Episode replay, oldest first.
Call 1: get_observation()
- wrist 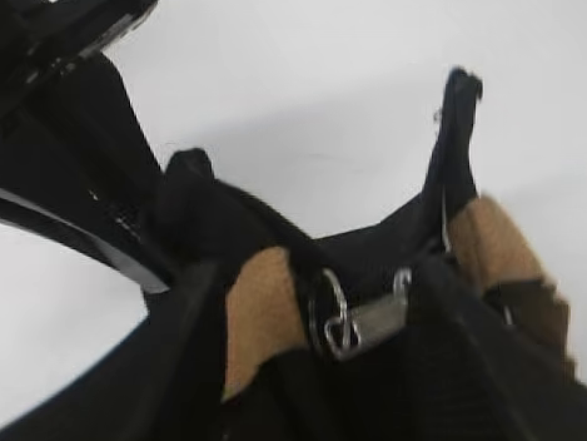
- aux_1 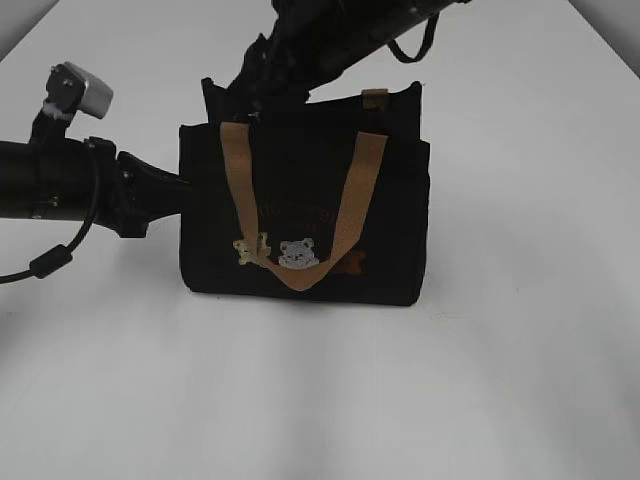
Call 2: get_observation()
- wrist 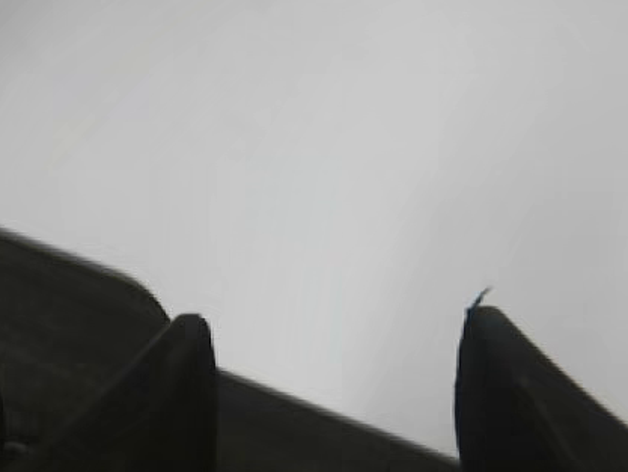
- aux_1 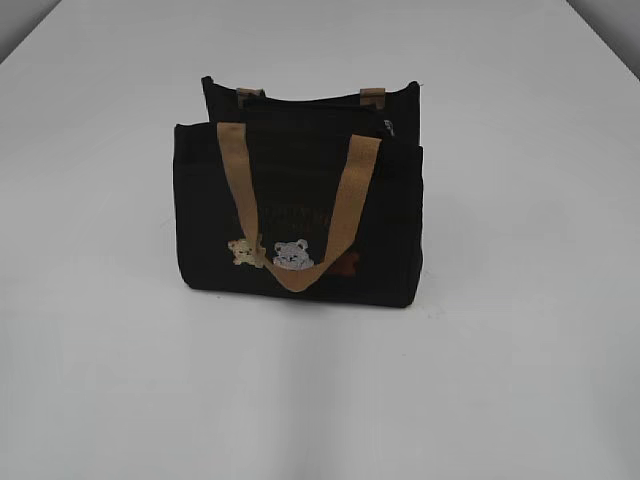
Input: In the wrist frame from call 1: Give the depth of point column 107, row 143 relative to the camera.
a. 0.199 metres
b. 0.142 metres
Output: a.
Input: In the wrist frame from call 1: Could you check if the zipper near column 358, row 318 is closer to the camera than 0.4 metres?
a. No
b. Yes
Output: b.
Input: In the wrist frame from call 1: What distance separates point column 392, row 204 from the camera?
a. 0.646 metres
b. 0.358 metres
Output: b.
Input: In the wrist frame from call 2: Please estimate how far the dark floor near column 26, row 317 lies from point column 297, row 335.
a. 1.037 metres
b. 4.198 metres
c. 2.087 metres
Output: a.
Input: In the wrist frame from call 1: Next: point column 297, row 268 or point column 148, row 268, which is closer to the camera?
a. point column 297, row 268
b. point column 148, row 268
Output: a.
